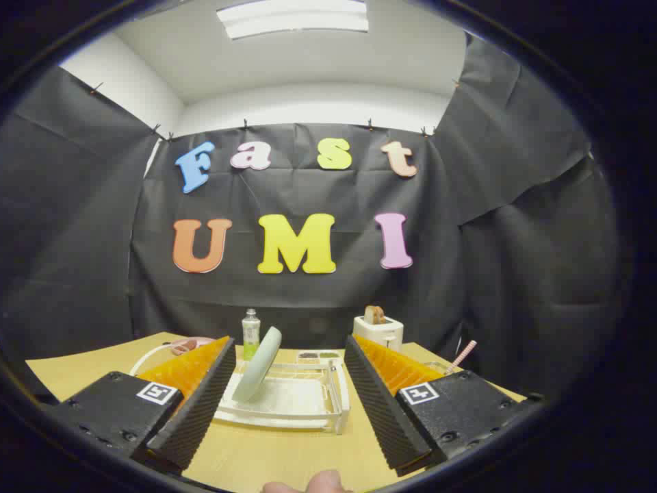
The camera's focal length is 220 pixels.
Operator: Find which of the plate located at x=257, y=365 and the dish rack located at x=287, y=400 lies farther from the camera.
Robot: the dish rack
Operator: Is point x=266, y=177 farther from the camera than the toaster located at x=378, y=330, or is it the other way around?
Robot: point x=266, y=177
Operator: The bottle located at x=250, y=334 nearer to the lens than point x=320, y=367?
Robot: no
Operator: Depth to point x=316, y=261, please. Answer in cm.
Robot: 94.5 centimetres
